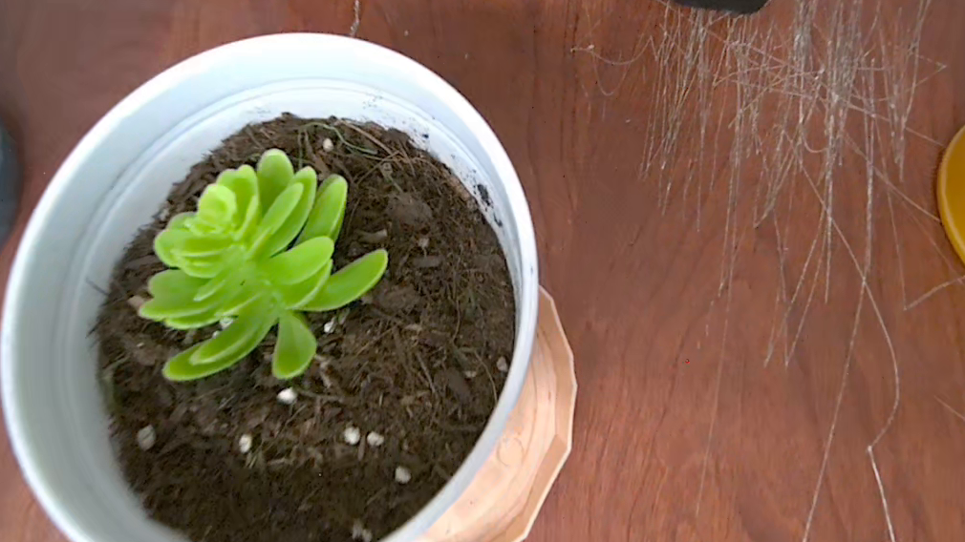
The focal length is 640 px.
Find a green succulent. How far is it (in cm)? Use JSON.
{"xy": [249, 251], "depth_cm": 16.4}
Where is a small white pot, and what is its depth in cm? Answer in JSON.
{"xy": [319, 76], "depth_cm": 17.8}
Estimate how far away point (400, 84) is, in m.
0.17
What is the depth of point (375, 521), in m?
0.16
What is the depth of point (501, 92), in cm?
29.4
